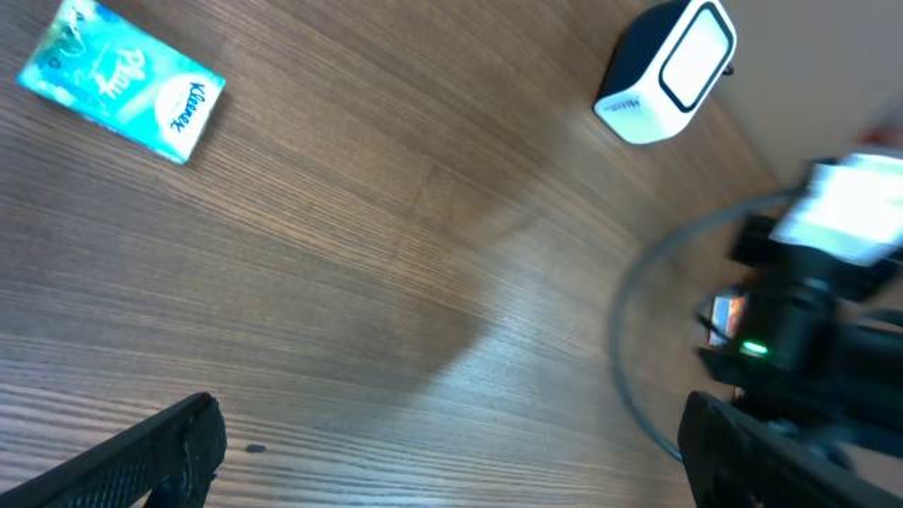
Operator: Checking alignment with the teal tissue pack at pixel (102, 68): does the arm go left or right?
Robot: left
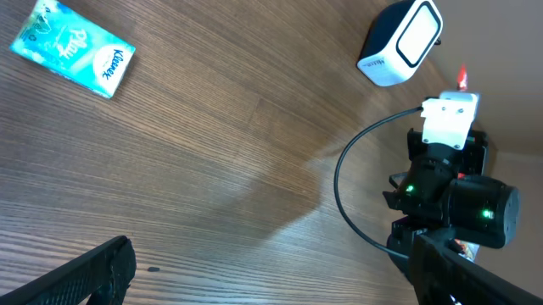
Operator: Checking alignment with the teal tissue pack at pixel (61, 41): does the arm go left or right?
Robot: left
